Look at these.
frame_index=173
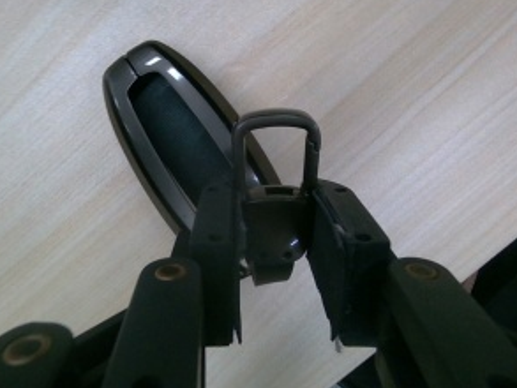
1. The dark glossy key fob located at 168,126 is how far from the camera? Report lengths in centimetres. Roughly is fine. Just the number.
12
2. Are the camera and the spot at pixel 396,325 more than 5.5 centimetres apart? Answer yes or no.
yes
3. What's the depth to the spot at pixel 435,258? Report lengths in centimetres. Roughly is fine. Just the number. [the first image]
18
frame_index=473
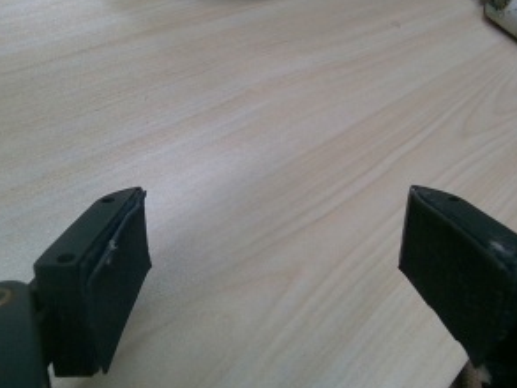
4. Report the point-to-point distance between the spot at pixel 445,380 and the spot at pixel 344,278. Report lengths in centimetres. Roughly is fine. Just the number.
5
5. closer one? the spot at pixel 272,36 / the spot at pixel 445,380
spot at pixel 445,380
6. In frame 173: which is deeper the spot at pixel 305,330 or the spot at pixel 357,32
spot at pixel 305,330
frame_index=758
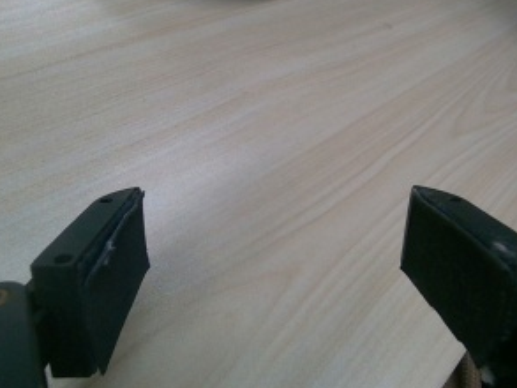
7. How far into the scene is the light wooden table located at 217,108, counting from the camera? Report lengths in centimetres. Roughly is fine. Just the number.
17
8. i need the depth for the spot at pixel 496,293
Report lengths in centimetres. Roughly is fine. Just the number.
7
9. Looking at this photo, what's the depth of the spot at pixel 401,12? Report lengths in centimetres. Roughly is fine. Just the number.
26
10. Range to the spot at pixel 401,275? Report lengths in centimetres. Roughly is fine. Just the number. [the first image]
7
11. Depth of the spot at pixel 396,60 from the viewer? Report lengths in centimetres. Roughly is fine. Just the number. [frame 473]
23
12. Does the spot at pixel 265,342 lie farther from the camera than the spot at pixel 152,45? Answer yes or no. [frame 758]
no
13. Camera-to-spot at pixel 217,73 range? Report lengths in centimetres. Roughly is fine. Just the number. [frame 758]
18
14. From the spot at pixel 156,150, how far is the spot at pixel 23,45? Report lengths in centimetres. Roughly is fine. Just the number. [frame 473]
7
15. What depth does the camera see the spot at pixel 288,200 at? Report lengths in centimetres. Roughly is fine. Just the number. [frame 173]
10
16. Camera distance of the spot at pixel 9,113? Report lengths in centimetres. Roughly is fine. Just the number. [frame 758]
13
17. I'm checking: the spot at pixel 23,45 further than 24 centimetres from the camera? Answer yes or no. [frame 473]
no
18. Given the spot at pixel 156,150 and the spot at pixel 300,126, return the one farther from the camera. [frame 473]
spot at pixel 300,126
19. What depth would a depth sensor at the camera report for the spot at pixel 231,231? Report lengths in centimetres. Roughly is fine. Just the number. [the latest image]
15
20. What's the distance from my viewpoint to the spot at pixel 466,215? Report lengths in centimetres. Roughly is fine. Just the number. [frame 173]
18
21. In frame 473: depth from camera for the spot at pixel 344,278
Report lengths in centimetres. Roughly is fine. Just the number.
16
